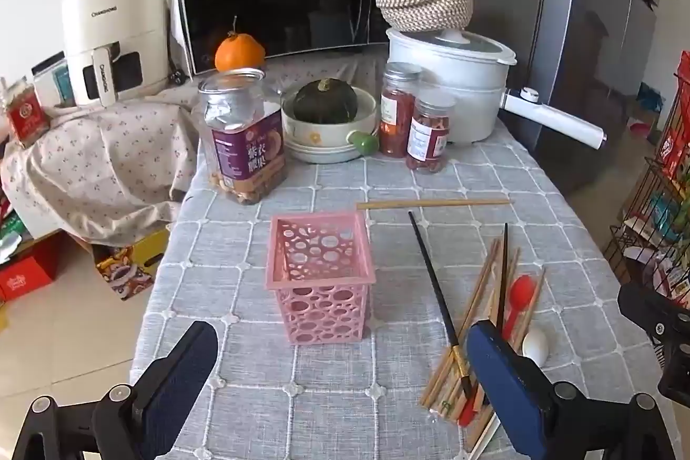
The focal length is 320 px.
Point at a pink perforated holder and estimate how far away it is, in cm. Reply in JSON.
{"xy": [320, 269], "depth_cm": 31.2}
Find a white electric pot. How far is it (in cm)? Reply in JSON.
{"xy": [468, 65], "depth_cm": 42.4}
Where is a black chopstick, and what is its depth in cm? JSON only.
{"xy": [439, 295], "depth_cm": 32.3}
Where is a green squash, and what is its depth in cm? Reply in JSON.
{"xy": [328, 101], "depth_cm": 45.1}
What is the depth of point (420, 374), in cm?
27.0
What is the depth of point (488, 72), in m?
0.43
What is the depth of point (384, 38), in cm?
62.5
